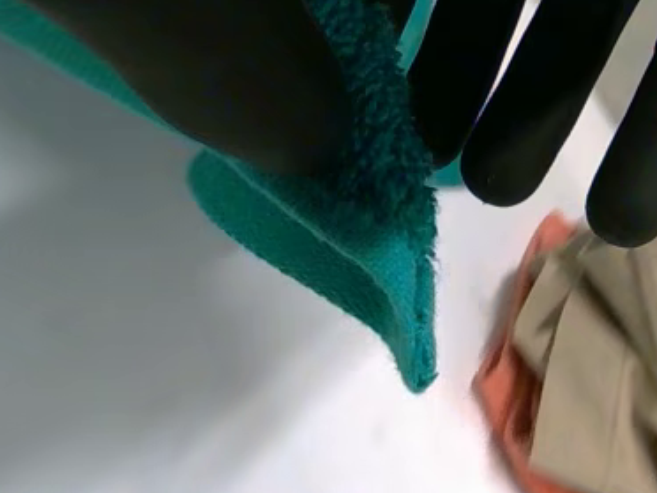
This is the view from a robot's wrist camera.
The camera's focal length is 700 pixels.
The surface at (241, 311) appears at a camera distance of 268 millimeters.
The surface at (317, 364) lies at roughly 282 millimeters from the camera.
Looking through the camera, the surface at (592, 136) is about 611 millimeters away.
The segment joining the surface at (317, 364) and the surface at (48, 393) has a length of 103 millimeters.
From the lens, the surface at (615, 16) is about 121 millimeters away.
